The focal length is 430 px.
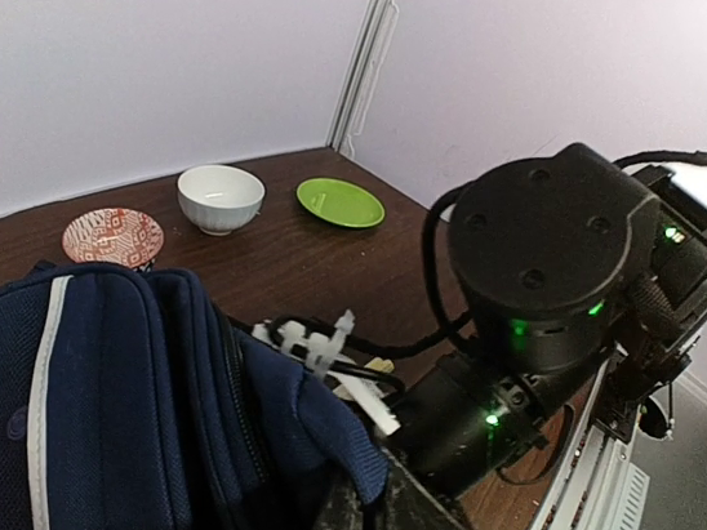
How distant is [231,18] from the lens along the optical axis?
0.611 meters

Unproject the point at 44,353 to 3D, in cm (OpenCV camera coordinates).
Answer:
(-10.5, 3.0, 12.0)

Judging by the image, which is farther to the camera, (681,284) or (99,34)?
(99,34)

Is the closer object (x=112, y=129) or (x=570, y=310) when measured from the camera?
(x=570, y=310)

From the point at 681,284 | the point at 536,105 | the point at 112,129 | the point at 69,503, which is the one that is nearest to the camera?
the point at 69,503

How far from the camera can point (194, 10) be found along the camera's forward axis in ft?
1.815

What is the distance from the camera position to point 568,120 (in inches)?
26.74

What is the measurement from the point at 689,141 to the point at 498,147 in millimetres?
363

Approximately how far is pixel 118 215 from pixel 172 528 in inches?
18.63

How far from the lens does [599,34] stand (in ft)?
1.927

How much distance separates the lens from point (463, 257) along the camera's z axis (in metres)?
0.120

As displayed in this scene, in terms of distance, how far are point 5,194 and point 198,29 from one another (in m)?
0.381

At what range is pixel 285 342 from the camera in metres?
0.185

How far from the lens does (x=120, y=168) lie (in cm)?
62.1

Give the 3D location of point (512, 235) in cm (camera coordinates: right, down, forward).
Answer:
(4.5, -0.8, 11.7)

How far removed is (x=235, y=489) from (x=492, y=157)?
814 mm

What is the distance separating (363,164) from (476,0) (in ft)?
1.507

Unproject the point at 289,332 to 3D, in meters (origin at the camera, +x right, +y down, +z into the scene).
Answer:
(-0.028, 0.029, 0.187)

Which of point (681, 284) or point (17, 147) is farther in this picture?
point (17, 147)

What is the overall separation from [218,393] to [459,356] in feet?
0.361

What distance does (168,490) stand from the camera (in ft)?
0.303

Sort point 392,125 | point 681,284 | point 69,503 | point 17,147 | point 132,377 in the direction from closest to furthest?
point 69,503, point 132,377, point 681,284, point 17,147, point 392,125

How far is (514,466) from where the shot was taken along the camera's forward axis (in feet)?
1.336
